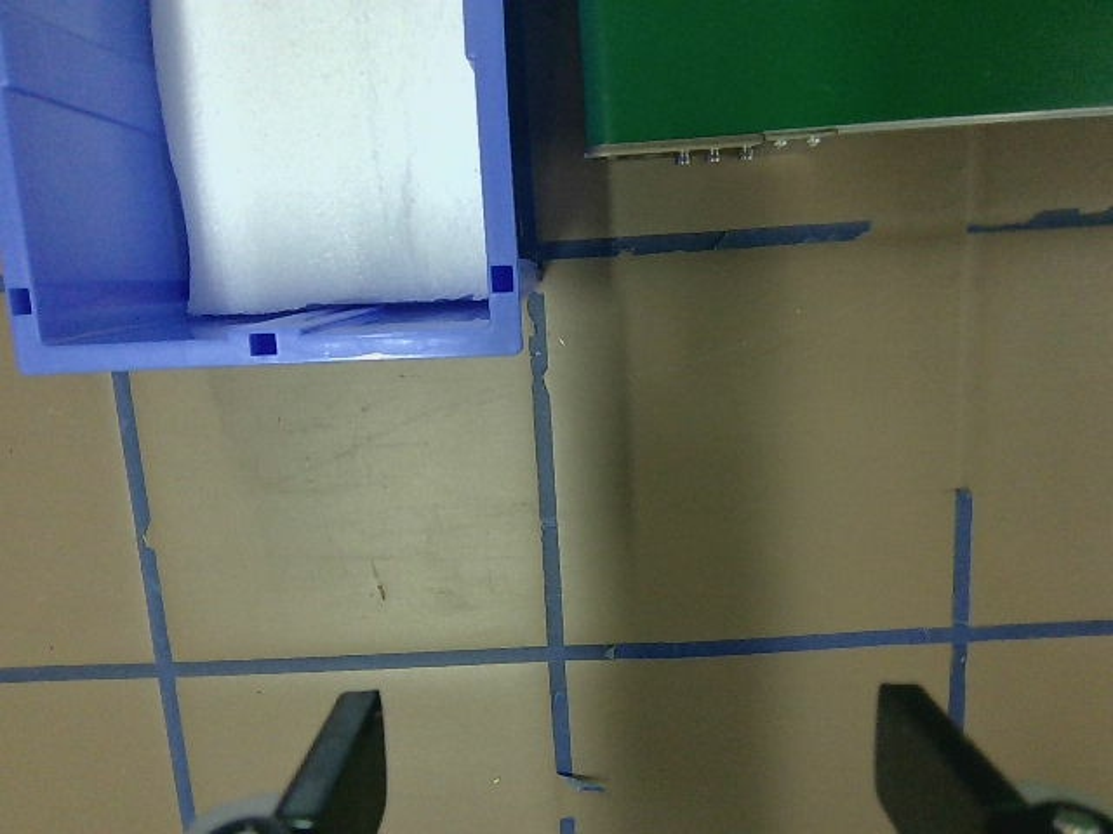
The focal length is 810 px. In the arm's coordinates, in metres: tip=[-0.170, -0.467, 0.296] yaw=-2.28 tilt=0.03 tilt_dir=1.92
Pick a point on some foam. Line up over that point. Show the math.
Foam: pixel (322, 131)
Spot straight below the gripper: (595, 444)
Offset right in the image ≈ -0.135 m
Offset up in the image ≈ 0.169 m
Image right, in the arm's axes = (cos(yaw), sin(yaw)) = (cos(-2.28), sin(-2.28)) = (-0.651, -0.759)
Image up, in the arm's axes = (-sin(yaw), cos(yaw)) = (0.759, -0.651)
Move = offset right × image right + offset up × image up = -0.135 × (-0.651, -0.759) + 0.169 × (0.759, -0.651) = (0.216, -0.008) m
Goal = tip + move = (-0.170, -0.467) + (0.216, -0.008) = (0.046, -0.475) m
Length of the move = √(0.216² + (-0.008)²) = 0.216 m
Lined up already (within 0.02 m)? 0.216 ≥ 0.02, so no
